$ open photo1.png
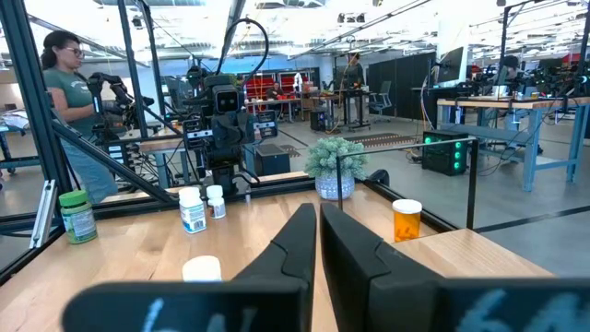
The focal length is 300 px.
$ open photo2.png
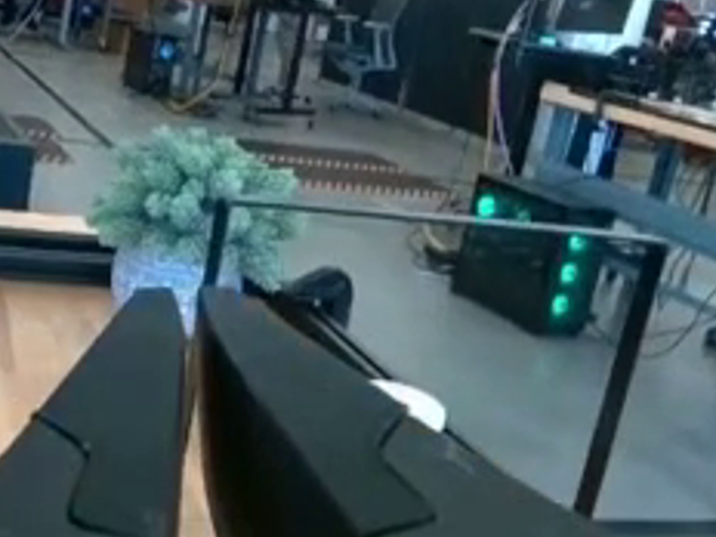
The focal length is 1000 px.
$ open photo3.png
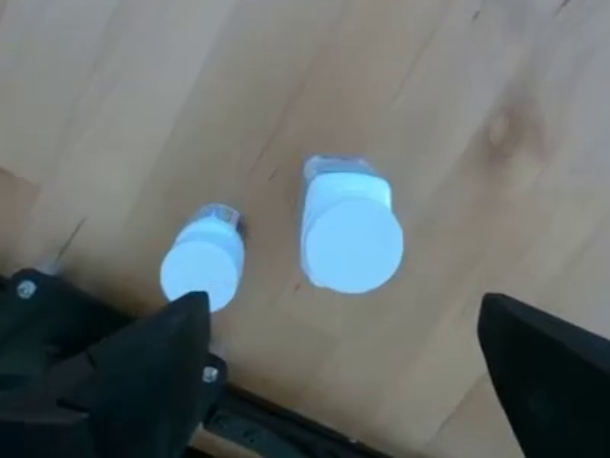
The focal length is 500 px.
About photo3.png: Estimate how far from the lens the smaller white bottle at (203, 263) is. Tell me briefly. Roughly 0.21 m.
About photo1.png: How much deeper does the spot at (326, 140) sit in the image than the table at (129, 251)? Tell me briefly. by 0.16 m
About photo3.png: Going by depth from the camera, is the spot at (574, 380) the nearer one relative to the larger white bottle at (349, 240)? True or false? true
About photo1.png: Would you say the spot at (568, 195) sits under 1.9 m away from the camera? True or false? false
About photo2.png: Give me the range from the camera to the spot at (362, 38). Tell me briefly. 5.58 m or so.
